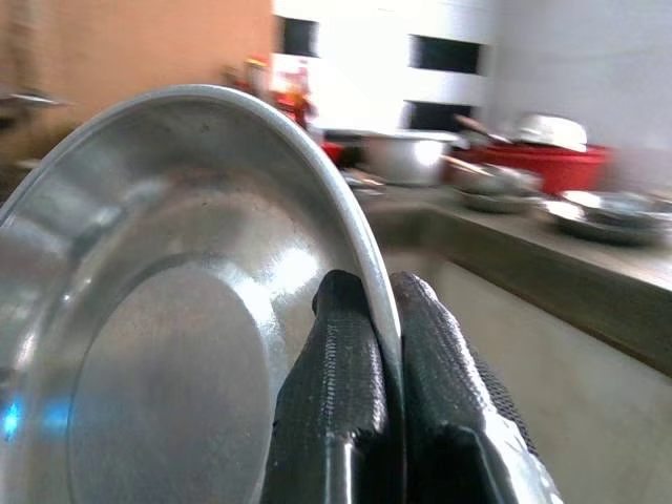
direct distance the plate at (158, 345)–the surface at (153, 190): 6 cm
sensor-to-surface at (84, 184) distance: 15 cm
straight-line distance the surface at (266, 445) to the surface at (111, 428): 6 cm
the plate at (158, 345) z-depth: 14 cm
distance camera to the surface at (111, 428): 14 cm
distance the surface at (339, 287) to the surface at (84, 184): 12 cm
